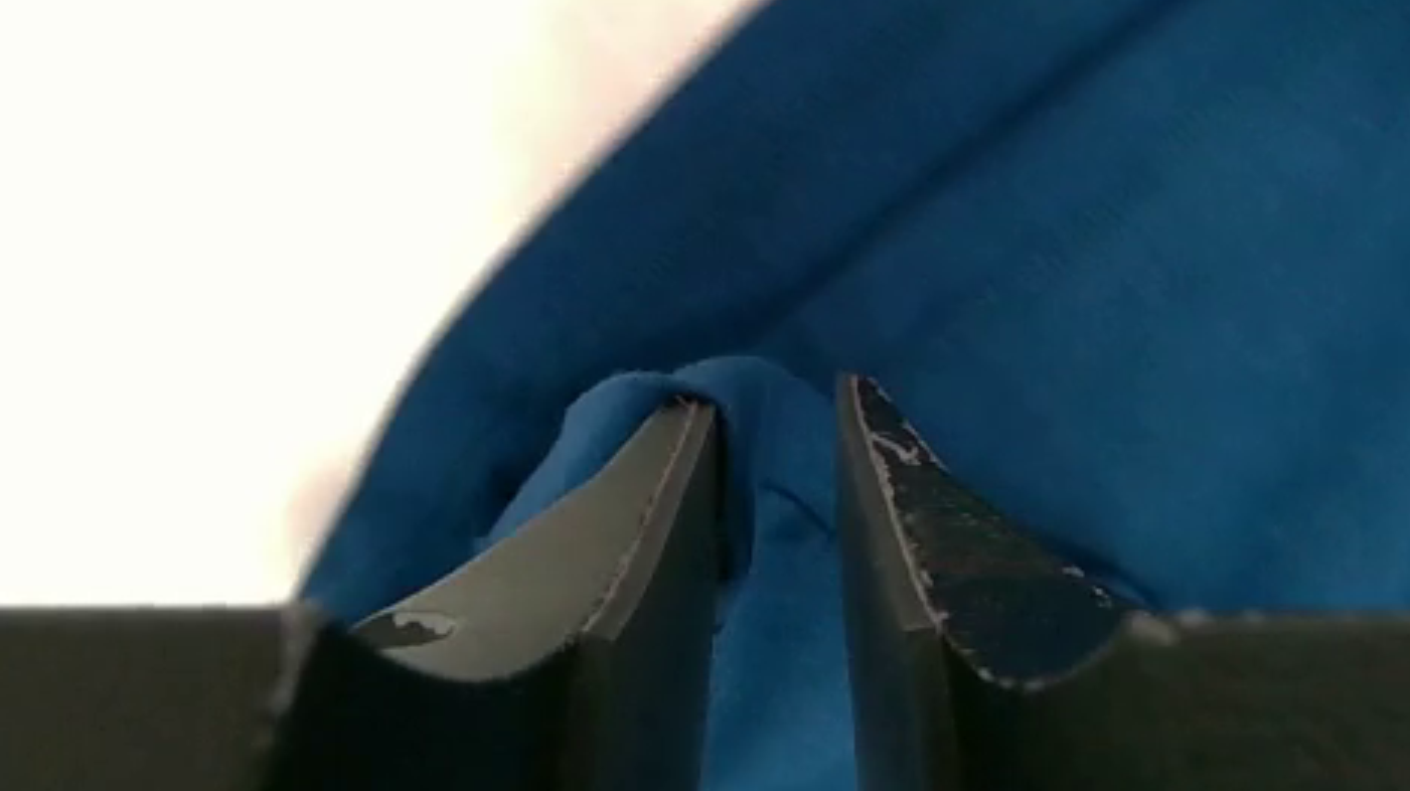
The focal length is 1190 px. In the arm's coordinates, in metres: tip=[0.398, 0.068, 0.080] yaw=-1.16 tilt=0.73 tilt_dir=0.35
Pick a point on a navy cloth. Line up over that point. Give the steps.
Navy cloth: at (1248, 143)
Where the gripper would land: (764, 302)
Error right in the picture ≈ 0.089 m
Error up in the picture ≈ 0.028 m
Picture right, in the arm's axes = (cos(yaw), sin(yaw)) = (cos(-1.16), sin(-1.16)) = (0.399, -0.917)
Picture up, in the arm's axes = (-sin(yaw), cos(yaw)) = (0.917, 0.399)
Move = error right · picture right + error up · picture up = 0.089 · (0.399, -0.917) + 0.028 · (0.917, 0.399) = (0.061, -0.070) m
Target = tip + move = (0.398, 0.068) + (0.061, -0.070) = (0.459, -0.002) m
Length of the move = √(0.061² + (-0.070)²) = 0.093 m
Lined up before moving (within 0.02 m)? 0.093 ≥ 0.02, so no
